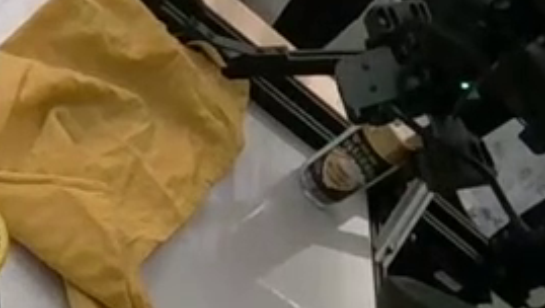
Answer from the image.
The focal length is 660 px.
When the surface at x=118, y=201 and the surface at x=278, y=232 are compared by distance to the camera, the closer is the surface at x=118, y=201.
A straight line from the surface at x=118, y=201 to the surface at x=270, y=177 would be 22 cm long.
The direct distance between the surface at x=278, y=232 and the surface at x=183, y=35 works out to 23 cm.
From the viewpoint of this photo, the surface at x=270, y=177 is 67 cm away.
